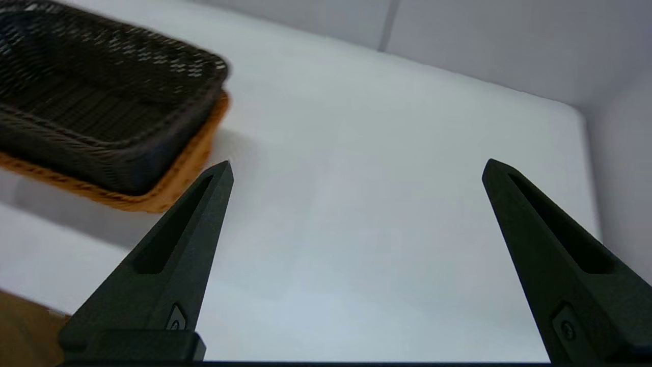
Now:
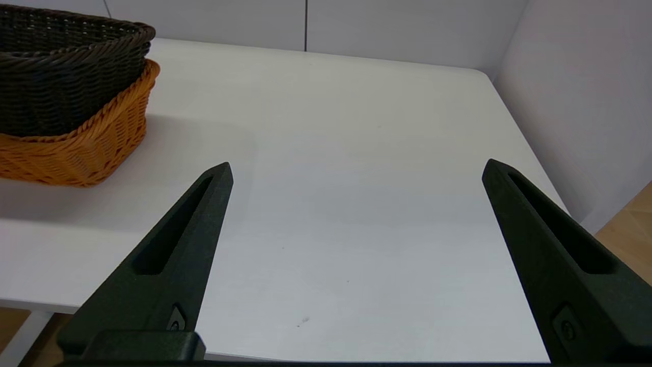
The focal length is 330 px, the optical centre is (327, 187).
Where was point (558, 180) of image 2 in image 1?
hidden
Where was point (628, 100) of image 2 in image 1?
out of view
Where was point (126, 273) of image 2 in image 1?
on the gripper
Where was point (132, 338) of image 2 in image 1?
on the gripper
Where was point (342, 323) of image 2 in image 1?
out of view
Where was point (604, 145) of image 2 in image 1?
out of view
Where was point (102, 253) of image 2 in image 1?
hidden
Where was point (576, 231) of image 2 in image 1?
on the gripper
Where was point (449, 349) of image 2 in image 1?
out of view
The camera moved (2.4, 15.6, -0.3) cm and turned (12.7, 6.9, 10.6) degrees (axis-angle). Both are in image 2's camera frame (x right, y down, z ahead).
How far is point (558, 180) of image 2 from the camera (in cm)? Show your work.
Match in image 1: hidden, so can't triangulate
Estimated depth ≈ 44.4 cm
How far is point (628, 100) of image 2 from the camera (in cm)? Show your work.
Match in image 1: out of view, so can't triangulate
Estimated depth ≈ 34.9 cm
